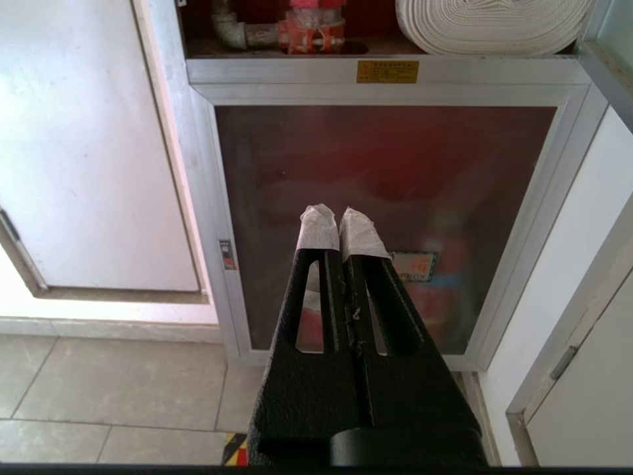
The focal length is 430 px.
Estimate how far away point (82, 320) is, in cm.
139.4
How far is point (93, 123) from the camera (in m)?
0.982
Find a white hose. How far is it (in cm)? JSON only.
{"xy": [453, 27], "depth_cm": 64.6}
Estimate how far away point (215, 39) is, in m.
0.735
